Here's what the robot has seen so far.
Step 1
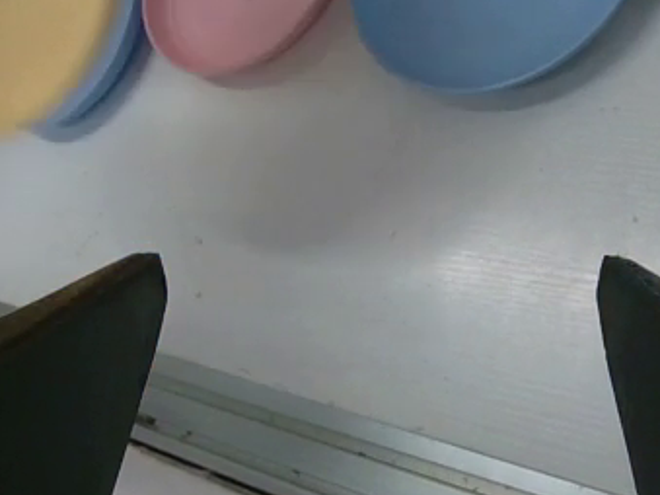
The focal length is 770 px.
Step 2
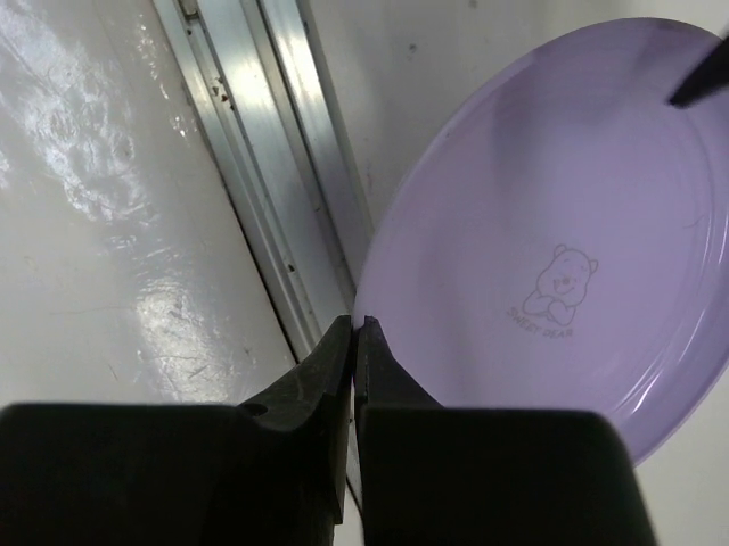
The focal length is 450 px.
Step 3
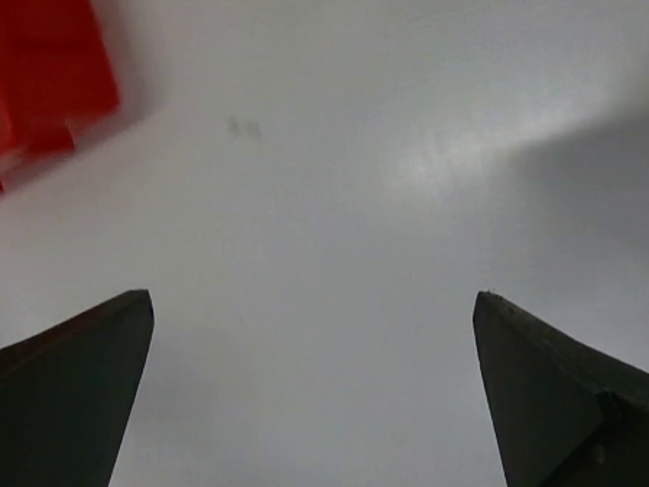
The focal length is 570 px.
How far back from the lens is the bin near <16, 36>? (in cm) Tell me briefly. It's 30 cm away.
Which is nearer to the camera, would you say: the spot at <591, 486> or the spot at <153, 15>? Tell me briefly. The spot at <591, 486> is nearer the lens.
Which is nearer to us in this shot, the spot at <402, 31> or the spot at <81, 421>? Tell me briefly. The spot at <81, 421> is in front.
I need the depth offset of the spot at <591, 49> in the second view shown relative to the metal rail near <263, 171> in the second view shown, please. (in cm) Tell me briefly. -10 cm, approximately.
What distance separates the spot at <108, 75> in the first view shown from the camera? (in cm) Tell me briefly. Approximately 64 cm.
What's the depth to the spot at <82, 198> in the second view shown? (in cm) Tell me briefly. That's 20 cm.
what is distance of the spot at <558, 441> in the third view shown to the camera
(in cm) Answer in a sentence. The camera is 9 cm from the spot at <558, 441> in the third view shown.
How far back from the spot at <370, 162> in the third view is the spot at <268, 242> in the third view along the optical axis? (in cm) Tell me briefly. Something like 6 cm.
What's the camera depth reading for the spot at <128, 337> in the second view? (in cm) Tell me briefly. Somewhere near 23 cm.
